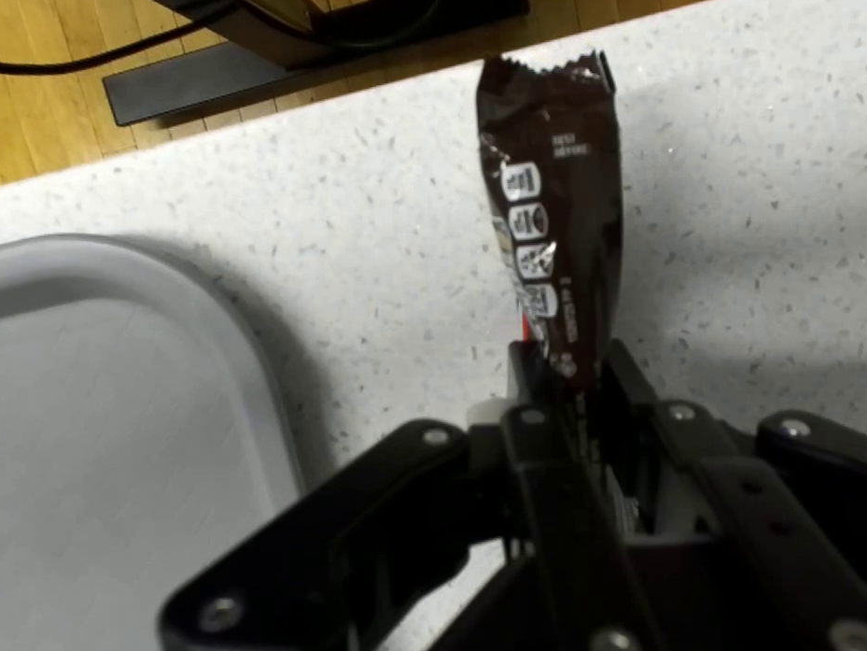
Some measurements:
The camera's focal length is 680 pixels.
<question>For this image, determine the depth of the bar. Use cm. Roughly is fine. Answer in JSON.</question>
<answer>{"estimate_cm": 13}</answer>
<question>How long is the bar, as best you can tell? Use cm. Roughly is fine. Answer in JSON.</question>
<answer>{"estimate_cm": 6}</answer>
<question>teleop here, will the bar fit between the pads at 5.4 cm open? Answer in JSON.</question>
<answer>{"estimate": true}</answer>
